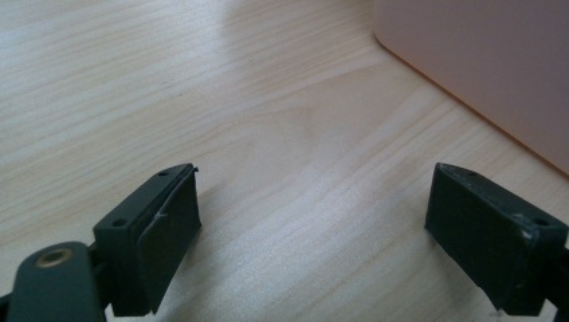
Question: Tell me how far into the scene the point at [314, 14] sits, measured from the camera.
Answer: Approx. 6.2 inches.

Question: Which is the more distant of the point at [371, 282] and the point at [163, 247]?
Answer: The point at [371, 282].

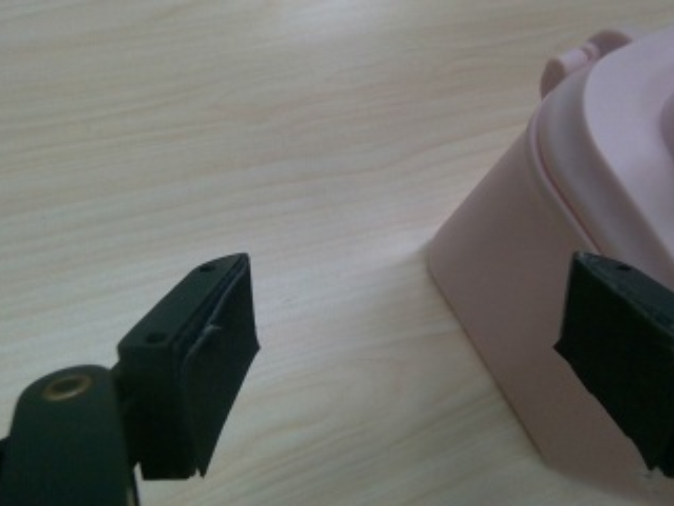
Question: Tell me how far into the scene the point at [169, 323] sits, measured from the camera.
Answer: Approx. 2.9 inches.

Question: Which is the more distant of the point at [49, 370] and the point at [624, 131]?
Answer: The point at [49, 370].

